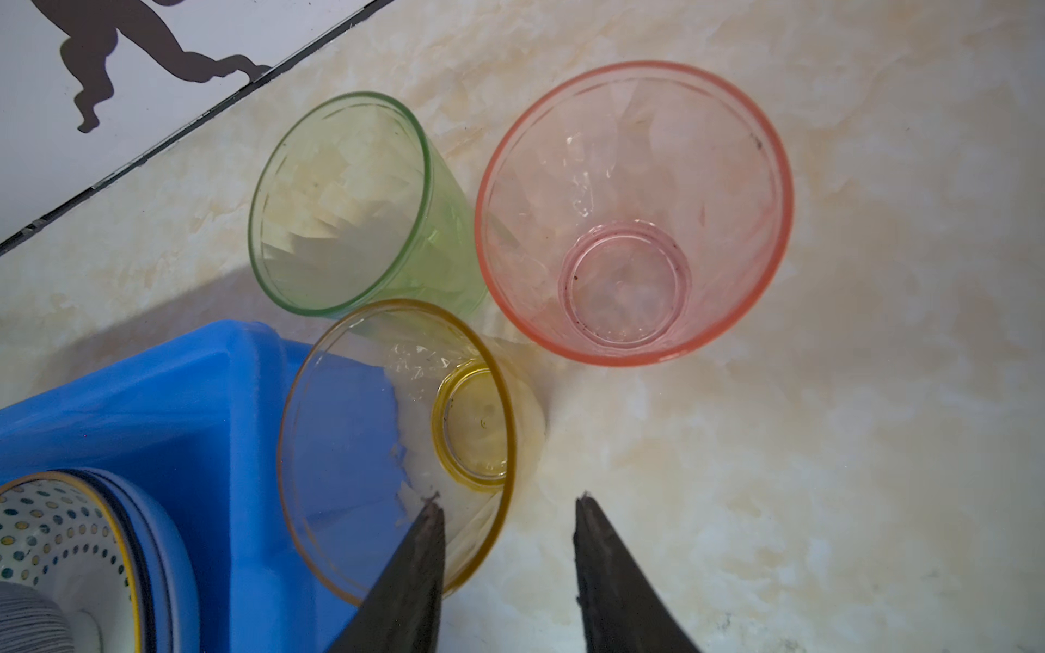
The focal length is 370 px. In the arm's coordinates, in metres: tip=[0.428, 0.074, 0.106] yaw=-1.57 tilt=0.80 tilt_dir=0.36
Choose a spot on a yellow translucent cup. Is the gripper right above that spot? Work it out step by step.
Yellow translucent cup: at (415, 413)
Spot straight below the gripper: (567, 469)
Offset right in the picture ≈ -0.086 m
Offset up in the picture ≈ 0.026 m
Picture right, in the arm's axes = (cos(yaw), sin(yaw)) = (cos(-1.57), sin(-1.57)) = (0.001, -1.000)
Picture up, in the arm's axes = (-sin(yaw), cos(yaw)) = (1.000, 0.001)
Move = offset right × picture right + offset up × picture up = -0.086 × (0.001, -1.000) + 0.026 × (1.000, 0.001) = (0.026, 0.086) m
Goal = tip + move = (0.428, 0.074) + (0.026, 0.086) = (0.454, 0.160) m
Length of the move = √(0.026² + 0.086²) = 0.090 m
Lined up (within 0.02 m)? 0.090 ≥ 0.02, so no
